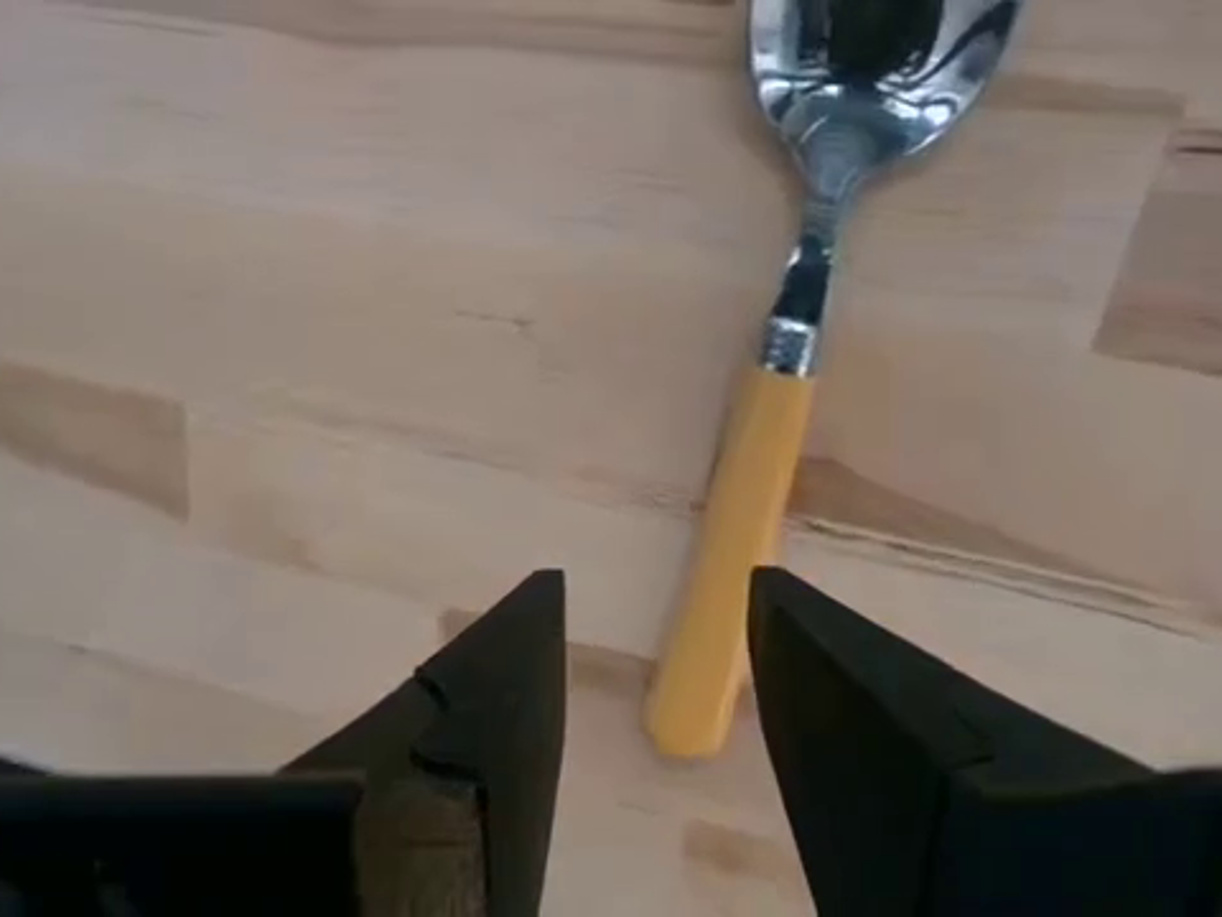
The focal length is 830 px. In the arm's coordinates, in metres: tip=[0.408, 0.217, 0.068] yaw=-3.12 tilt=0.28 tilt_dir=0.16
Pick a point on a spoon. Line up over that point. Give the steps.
Spoon: at (785, 383)
Where the gripper would land: (732, 426)
Error right in the image ≈ 0.010 m
Error up in the image ≈ 0.009 m
Image right, in the arm's axes = (cos(yaw), sin(yaw)) = (cos(-3.12), sin(-3.12)) = (-1.000, -0.022)
Image up, in the arm's axes = (-sin(yaw), cos(yaw)) = (0.022, -1.000)
Move = error right * image right + error up * image up = 0.010 * (-1.000, -0.022) + 0.009 * (0.022, -1.000) = (-0.010, -0.009) m
New position = tip + move = (0.408, 0.217) + (-0.010, -0.009) = (0.398, 0.208) m
Length of the move = sqrt((-0.010)^2 + (-0.009)^2) = 0.013 m
Lined up already (within 0.02 m)? 0.013 < 0.02, so yes
